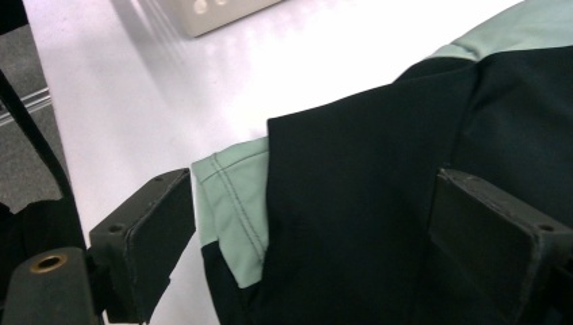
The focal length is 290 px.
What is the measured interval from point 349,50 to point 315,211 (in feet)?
0.392

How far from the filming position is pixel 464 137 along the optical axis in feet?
0.444

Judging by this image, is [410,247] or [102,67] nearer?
[410,247]

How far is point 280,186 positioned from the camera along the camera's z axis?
14.0 cm

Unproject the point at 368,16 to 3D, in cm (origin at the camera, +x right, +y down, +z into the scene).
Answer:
(5.9, -10.3, 20.8)

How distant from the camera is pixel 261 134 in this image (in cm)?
16.7

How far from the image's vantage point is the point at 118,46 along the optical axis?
0.207 metres

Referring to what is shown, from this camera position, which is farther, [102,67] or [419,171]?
[102,67]

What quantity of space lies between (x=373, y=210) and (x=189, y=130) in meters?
0.111

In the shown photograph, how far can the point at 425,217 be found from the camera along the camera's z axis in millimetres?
116

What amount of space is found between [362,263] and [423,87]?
0.313 ft

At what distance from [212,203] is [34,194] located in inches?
40.98

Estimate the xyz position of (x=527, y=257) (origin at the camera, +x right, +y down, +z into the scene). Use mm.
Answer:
(51, 20, 62)

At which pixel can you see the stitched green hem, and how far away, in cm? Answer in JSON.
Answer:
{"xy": [233, 197], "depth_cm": 14.0}

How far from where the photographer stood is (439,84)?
15.1 centimetres

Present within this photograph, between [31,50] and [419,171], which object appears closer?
[419,171]

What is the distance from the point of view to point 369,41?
19.7cm

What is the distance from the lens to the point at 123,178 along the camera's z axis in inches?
6.26
